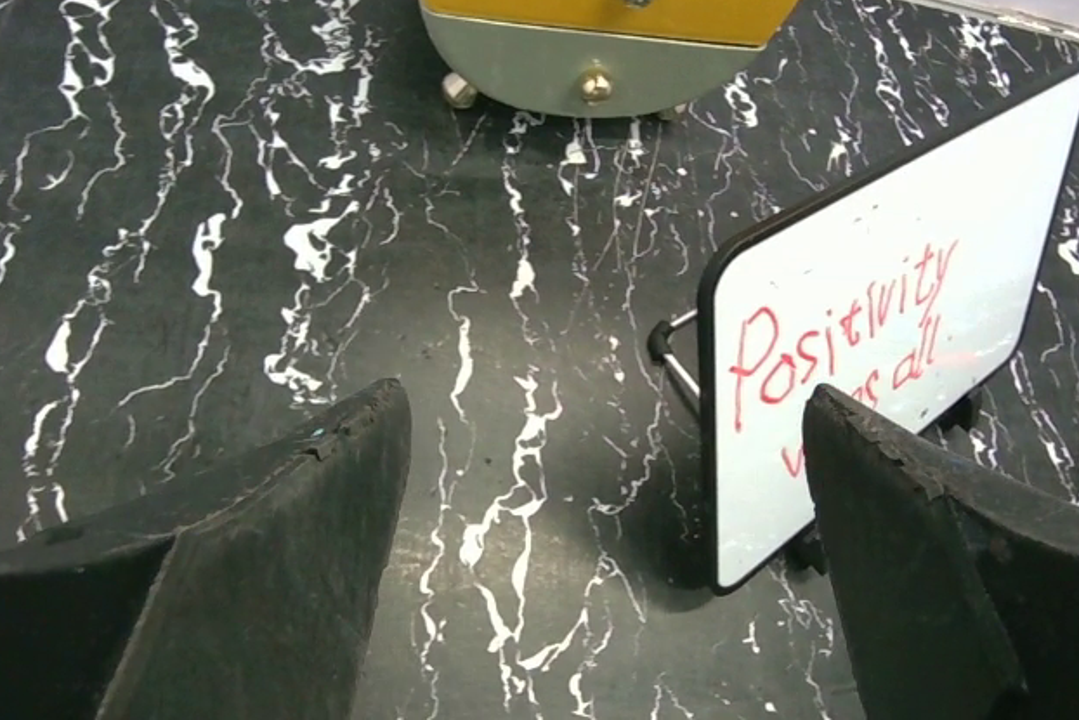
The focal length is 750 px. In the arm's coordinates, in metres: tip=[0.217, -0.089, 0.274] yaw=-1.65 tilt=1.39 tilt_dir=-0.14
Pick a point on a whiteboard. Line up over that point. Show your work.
Whiteboard: at (866, 294)
Going straight down, the gripper lands at: (448, 591)
Offset right in the image ≈ 0.165 m
Offset up in the image ≈ 0.119 m
Image right, in the arm's axes = (cos(yaw), sin(yaw)) = (cos(-1.65), sin(-1.65)) = (-0.079, -0.997)
Image up, in the arm's axes = (-sin(yaw), cos(yaw)) = (0.997, -0.079)
Move = offset right * image right + offset up * image up = 0.165 * (-0.079, -0.997) + 0.119 * (0.997, -0.079) = (0.106, -0.174) m
Goal = tip + move = (0.217, -0.089) + (0.106, -0.174) = (0.323, -0.263) m
Distance to move = sqrt(0.106^2 + (-0.174)^2) = 0.204 m
Lined up before moving (within 0.02 m)? 0.204 >= 0.02, so no
